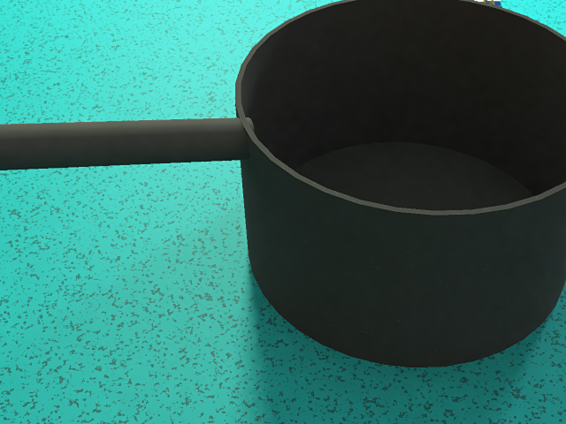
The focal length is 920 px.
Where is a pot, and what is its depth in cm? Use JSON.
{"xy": [388, 141], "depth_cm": 63.3}
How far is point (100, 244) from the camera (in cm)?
56.8
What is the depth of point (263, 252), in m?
0.51
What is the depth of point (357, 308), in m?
0.47
